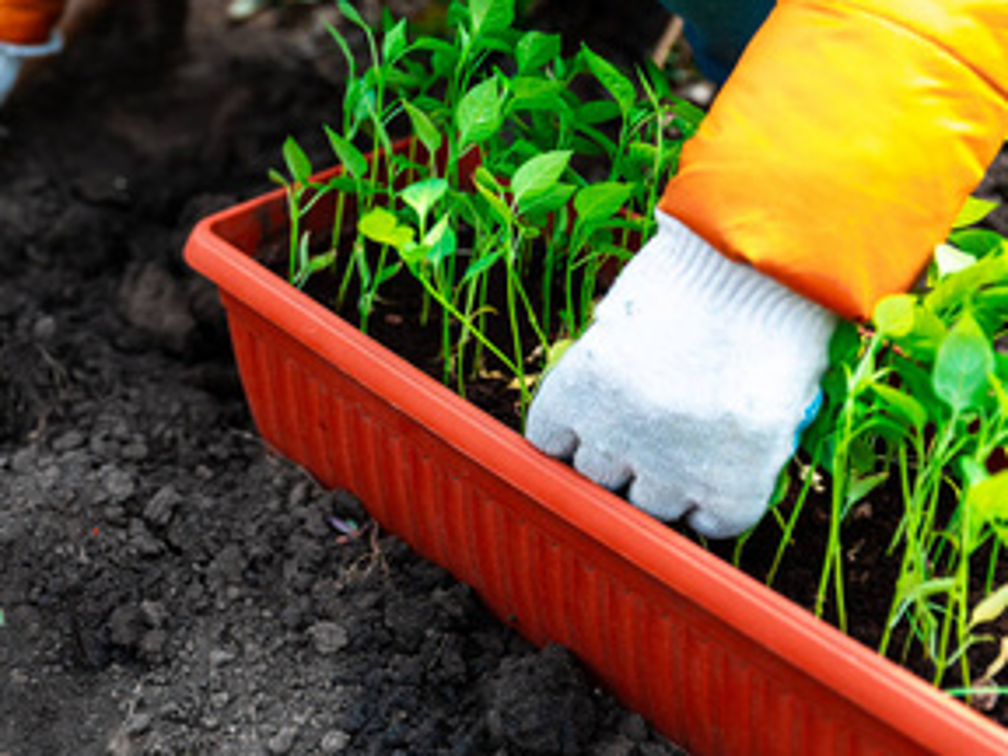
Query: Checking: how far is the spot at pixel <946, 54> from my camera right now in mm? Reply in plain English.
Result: The spot at pixel <946, 54> is at a depth of 823 mm.
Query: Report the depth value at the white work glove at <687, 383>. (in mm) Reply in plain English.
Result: The camera sees the white work glove at <687, 383> at a depth of 854 mm.
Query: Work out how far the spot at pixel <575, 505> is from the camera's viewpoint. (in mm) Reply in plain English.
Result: The spot at pixel <575, 505> sits 887 mm from the camera.
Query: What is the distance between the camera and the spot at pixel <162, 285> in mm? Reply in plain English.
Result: The distance from the camera to the spot at pixel <162, 285> is 1190 mm.
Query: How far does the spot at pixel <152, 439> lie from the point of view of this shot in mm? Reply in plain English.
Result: The spot at pixel <152, 439> appears at a camera distance of 1087 mm.
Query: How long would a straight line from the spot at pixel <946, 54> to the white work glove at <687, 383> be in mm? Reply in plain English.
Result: A straight line from the spot at pixel <946, 54> to the white work glove at <687, 383> would be 143 mm long.
